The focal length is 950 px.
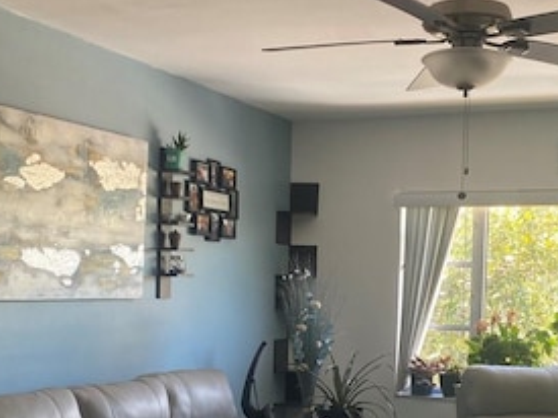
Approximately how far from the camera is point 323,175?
612 cm

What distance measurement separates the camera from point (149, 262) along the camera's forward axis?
478 centimetres

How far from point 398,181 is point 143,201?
1860 millimetres

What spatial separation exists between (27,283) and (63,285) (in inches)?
9.2

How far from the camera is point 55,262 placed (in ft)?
13.4

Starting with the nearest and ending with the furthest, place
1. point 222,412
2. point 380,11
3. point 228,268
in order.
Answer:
point 380,11, point 222,412, point 228,268

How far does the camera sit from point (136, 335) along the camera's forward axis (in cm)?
465

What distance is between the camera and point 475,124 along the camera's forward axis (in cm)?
571

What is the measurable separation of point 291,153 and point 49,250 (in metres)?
2.46

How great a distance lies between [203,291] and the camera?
524cm

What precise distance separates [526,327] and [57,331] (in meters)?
2.88

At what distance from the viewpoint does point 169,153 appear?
4.84m

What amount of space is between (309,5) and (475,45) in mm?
943

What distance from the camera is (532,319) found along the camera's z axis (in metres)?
5.61

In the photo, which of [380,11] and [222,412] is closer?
[380,11]

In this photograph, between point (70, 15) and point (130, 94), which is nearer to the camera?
point (70, 15)

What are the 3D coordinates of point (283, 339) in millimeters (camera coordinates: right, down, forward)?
(26, 836, 6008)

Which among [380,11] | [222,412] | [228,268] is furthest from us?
[228,268]

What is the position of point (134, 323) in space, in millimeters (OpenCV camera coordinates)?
(-696, 560, 4636)

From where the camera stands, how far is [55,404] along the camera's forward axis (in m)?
3.39

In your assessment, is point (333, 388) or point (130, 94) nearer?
point (130, 94)

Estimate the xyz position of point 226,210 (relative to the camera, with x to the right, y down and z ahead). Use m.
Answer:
(-0.29, 0.01, 5.39)

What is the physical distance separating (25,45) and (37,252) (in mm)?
838
